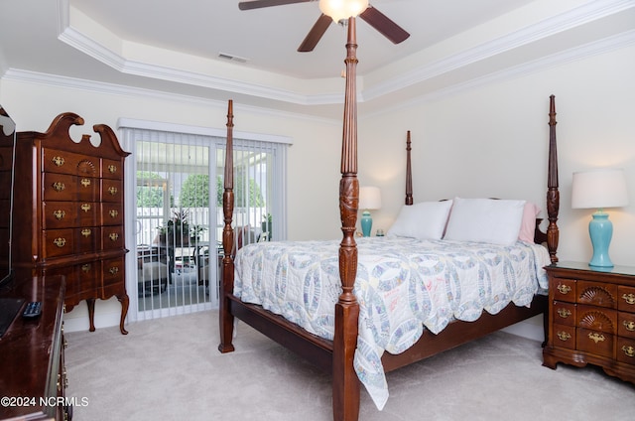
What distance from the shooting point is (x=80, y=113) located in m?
3.57

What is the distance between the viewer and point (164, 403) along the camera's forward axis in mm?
2143

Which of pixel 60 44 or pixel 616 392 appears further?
pixel 60 44

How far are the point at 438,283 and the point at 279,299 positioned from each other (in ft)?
3.17

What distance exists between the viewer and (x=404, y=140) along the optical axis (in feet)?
14.6

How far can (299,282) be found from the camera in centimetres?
216

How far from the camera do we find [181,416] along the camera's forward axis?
2.01 meters

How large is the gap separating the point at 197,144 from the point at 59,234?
173 centimetres

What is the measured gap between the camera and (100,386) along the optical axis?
2.34 meters

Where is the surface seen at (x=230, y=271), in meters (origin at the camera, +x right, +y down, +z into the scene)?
(-0.70, 0.49, 2.98)

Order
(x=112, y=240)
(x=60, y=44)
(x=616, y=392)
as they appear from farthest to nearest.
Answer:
1. (x=112, y=240)
2. (x=60, y=44)
3. (x=616, y=392)

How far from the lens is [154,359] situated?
2775 millimetres

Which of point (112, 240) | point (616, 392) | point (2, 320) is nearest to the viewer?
point (2, 320)

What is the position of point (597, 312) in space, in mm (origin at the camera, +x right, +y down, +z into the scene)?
(1828, 663, 2398)

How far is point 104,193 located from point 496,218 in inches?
133

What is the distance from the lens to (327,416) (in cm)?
199

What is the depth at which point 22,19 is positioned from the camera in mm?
2455

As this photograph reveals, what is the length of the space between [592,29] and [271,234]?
12.0 feet

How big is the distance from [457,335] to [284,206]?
2926 mm

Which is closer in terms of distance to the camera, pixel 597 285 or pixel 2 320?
pixel 2 320

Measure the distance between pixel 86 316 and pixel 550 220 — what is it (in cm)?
422

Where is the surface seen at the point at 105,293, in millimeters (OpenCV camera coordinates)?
(-1877, 734, 3258)
